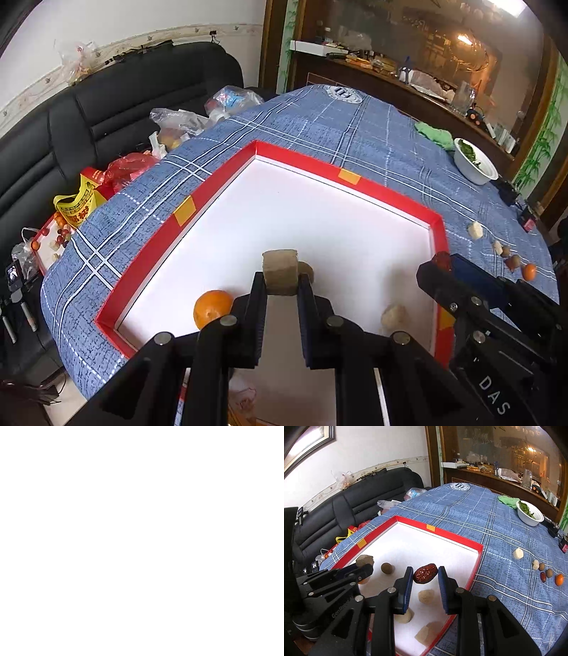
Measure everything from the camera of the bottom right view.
Q1. How wide is the brown round fruit at (386, 568), for grasping purposes (millimetres)? Digits only.
A1. 21

